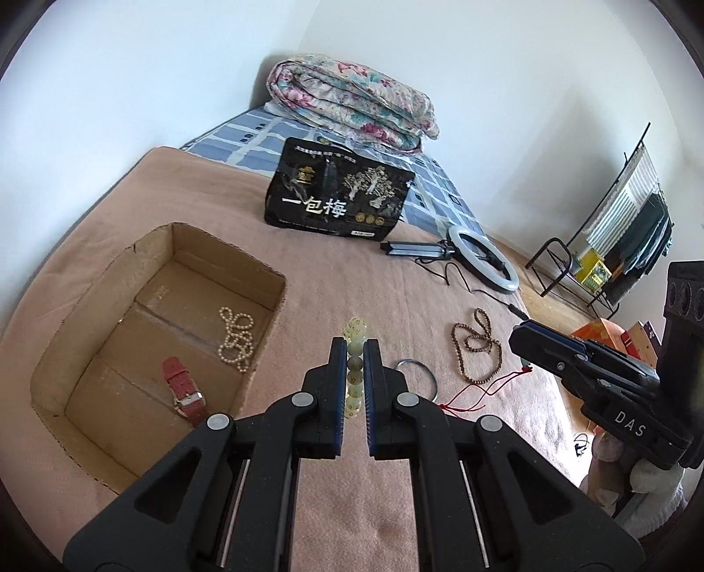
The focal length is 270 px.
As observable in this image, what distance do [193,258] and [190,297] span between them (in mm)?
50

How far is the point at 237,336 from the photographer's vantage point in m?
0.263

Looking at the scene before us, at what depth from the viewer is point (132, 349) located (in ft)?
0.648

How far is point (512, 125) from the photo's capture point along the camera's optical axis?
4.363 ft

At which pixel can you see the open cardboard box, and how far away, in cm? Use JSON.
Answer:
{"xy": [269, 282], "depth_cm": 28.4}

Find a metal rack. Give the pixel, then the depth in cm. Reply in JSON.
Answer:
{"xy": [567, 274], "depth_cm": 159.0}

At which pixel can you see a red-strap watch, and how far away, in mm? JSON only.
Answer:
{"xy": [183, 392], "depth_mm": 160}

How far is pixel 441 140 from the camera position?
4.796ft

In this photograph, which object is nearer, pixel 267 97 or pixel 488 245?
pixel 488 245

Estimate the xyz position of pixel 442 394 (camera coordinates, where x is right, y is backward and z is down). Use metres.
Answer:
(0.121, -0.330, 0.159)

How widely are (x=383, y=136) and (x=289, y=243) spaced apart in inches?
33.34

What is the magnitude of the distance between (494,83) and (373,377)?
1819 mm

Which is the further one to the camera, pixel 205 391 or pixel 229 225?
pixel 229 225

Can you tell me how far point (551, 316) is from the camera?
1.491 meters

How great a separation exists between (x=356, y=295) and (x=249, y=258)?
0.177m

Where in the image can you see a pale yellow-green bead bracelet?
[355,335]

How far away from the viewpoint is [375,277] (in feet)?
1.464

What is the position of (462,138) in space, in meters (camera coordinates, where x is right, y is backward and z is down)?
(0.683, -1.441, -0.866)

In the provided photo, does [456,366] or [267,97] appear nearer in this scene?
[456,366]

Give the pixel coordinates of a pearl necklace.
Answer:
(238, 339)

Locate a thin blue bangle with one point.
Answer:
(416,374)

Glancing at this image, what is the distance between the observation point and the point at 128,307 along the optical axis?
220mm

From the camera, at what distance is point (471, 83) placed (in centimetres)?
118.4
